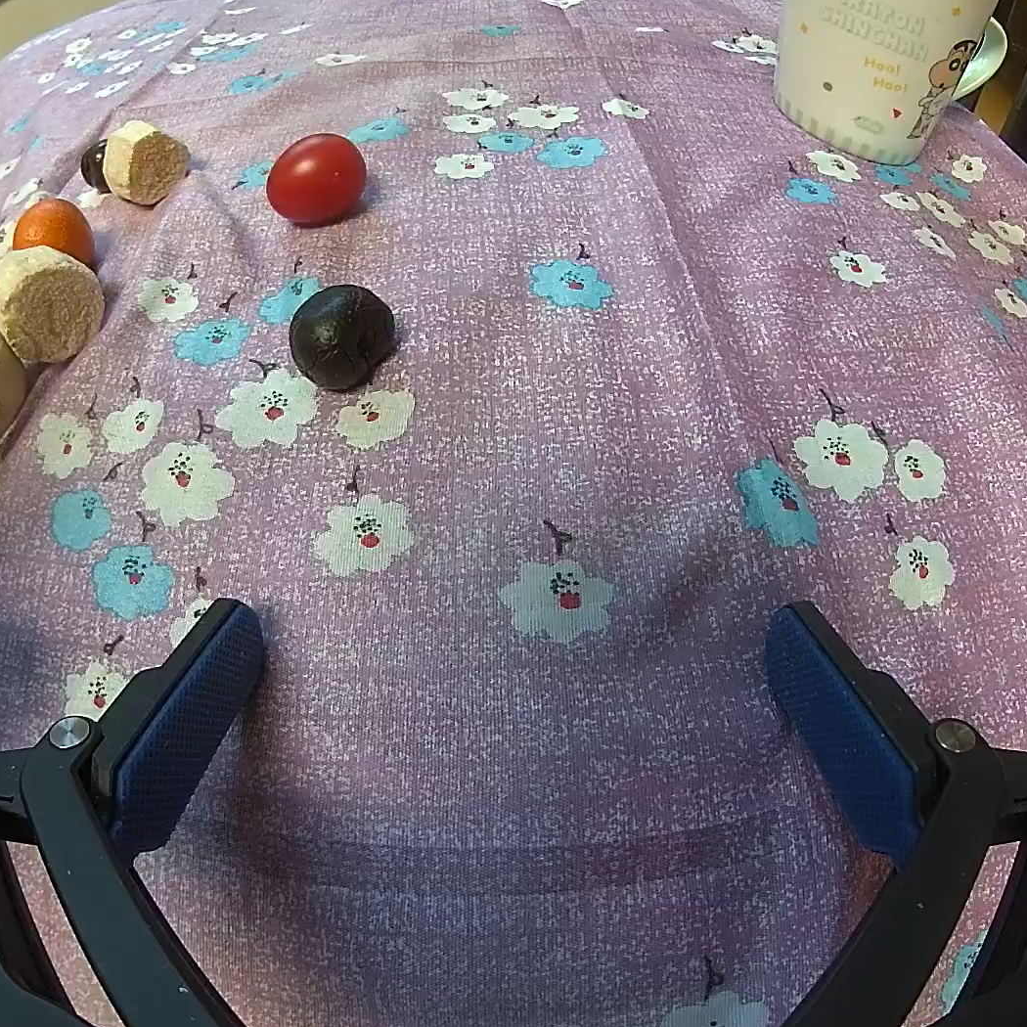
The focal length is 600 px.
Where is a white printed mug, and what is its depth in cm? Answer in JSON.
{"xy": [885, 32], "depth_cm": 16.2}
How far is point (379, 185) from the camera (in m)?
0.192
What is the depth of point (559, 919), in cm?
7.7
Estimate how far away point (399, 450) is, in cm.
13.3
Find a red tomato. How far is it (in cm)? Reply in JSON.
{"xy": [320, 173], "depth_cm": 16.5}
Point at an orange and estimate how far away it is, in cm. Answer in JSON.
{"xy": [49, 222], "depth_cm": 14.9}
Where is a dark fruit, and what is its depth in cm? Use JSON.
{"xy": [342, 333], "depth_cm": 13.3}
